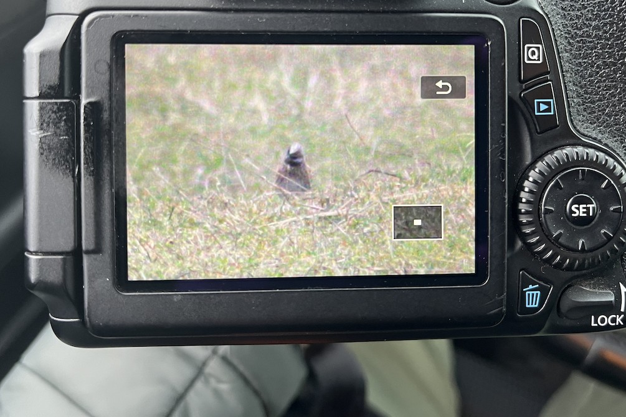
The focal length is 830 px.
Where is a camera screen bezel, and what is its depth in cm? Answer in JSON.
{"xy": [235, 295], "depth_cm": 15.2}
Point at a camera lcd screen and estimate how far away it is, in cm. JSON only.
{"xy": [300, 163], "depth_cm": 15.1}
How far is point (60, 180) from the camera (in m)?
0.15
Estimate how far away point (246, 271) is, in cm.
15.2
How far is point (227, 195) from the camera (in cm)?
15.1
